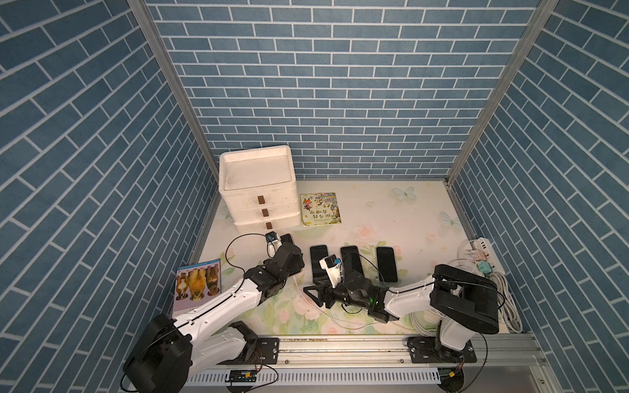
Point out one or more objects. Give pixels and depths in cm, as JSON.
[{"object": "green picture book", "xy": [320, 208], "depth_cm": 111.4}]
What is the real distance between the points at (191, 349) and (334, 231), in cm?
69.7
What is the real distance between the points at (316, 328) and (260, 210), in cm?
46.8
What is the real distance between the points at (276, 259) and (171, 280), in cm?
51.2
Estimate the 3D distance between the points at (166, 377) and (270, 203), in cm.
59.6
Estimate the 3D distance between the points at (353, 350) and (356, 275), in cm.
29.1
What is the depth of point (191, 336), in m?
0.426
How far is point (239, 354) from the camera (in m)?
0.630
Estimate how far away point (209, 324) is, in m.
0.459
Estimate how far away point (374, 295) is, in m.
0.693
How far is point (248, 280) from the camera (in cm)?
58.0
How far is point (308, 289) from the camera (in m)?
0.748
